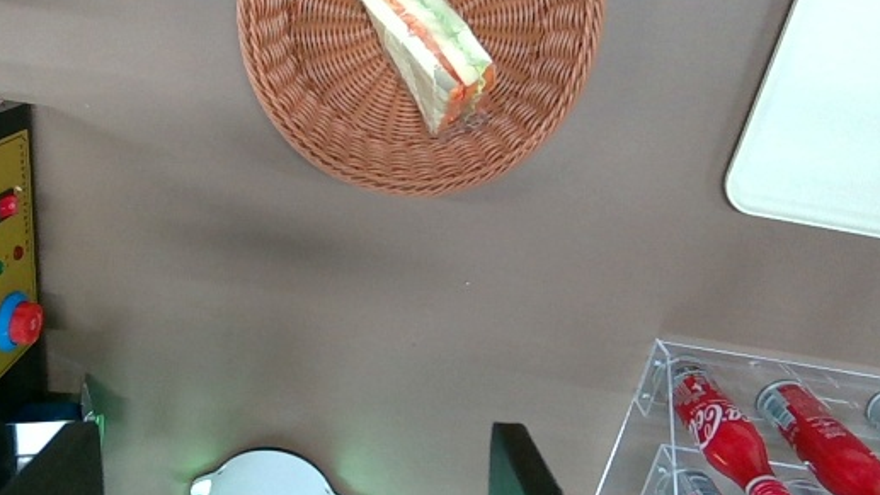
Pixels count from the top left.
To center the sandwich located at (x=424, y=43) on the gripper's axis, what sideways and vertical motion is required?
Right by 6.9 centimeters, up by 12.8 centimeters
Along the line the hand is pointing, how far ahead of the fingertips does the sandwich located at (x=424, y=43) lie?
34.8 centimeters
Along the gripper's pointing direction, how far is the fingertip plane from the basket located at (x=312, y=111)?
43.9 centimeters
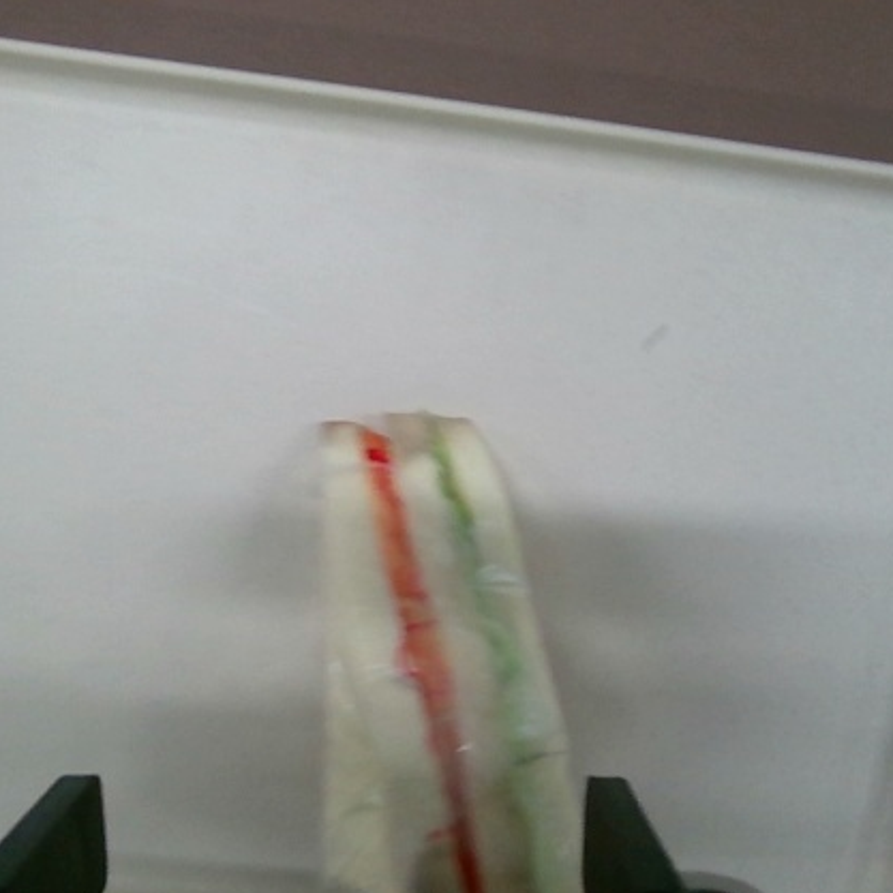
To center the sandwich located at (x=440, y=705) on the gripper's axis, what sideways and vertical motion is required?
Right by 1.9 centimeters, up by 0.1 centimeters
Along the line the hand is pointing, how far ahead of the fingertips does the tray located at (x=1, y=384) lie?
9.8 centimeters
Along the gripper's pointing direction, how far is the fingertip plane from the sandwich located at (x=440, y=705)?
4.2 centimeters
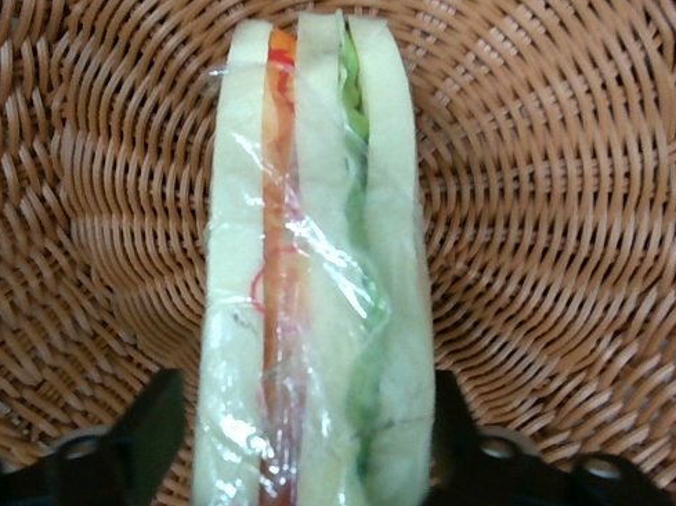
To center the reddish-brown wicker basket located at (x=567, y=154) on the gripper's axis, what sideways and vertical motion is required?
Right by 8.3 centimeters, up by 7.0 centimeters
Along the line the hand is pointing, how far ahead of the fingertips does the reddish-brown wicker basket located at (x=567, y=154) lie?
2.2 centimeters
